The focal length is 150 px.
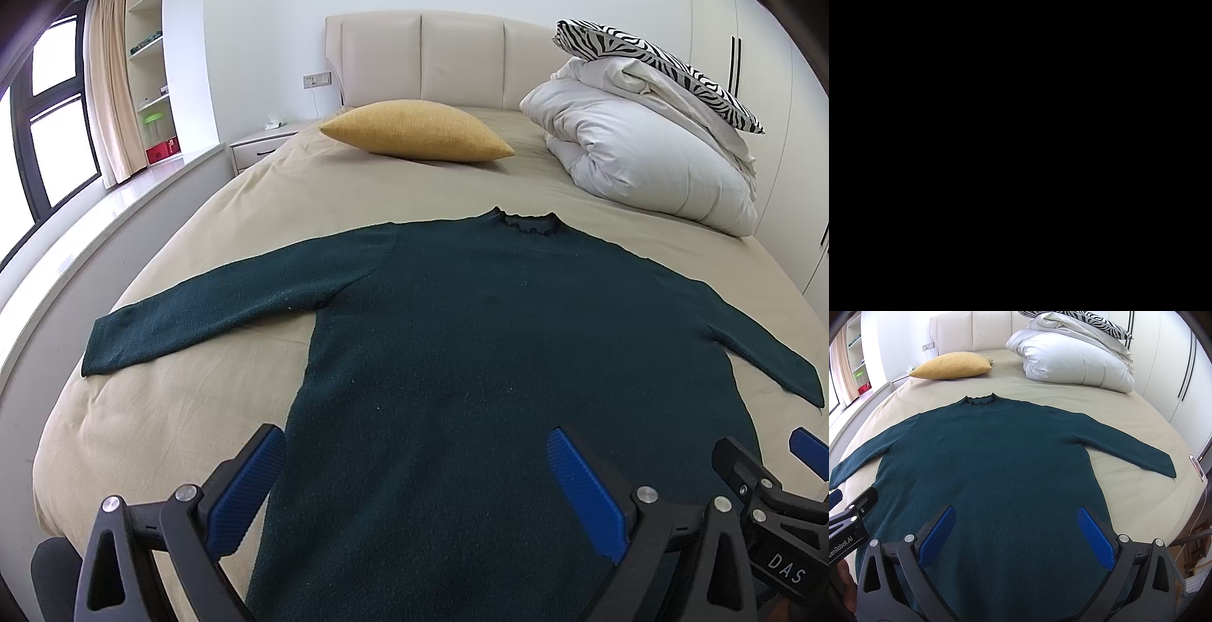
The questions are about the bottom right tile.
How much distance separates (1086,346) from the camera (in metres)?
0.53
